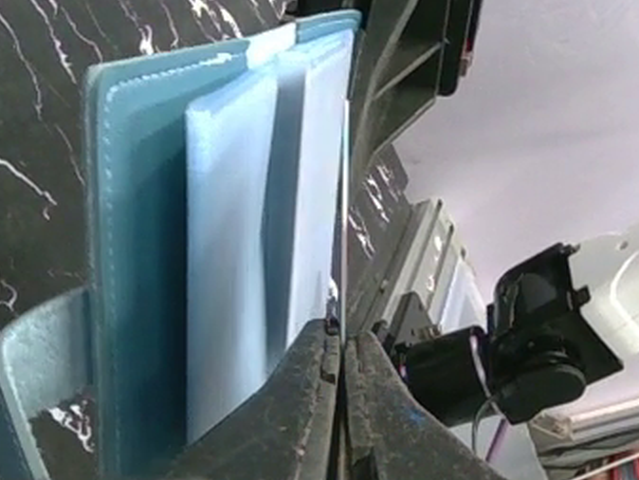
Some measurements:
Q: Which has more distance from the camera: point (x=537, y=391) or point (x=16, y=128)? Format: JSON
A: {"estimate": "point (x=537, y=391)"}
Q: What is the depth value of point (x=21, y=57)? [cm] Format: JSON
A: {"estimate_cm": 33.6}
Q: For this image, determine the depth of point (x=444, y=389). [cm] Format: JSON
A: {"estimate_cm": 53.1}
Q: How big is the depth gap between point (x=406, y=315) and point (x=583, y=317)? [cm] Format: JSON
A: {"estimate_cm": 14.1}
